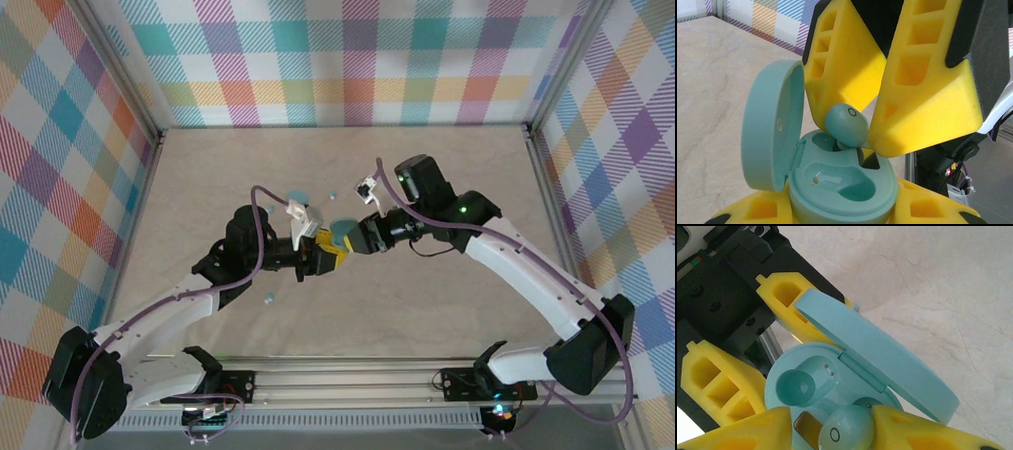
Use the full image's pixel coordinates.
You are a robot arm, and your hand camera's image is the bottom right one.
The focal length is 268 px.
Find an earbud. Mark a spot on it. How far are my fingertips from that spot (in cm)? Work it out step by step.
Where the fingertips would meet: at (831, 420), depth: about 9.3 cm
Earbud: at (845, 433), depth: about 8.0 cm
Ahead = object depth - fingertip depth = 8.0 - 9.3 = -1.3 cm
Right of the fingertips: about 0.4 cm
Down from the fingertips: about -0.1 cm
Distance = sqrt(ahead^2 + right^2 + down^2) = sqrt((-1.3)^2 + 0.4^2 + (-0.1)^2) = 1.4 cm
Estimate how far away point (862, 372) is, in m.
0.101
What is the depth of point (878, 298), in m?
0.387
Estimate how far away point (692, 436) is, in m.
0.537
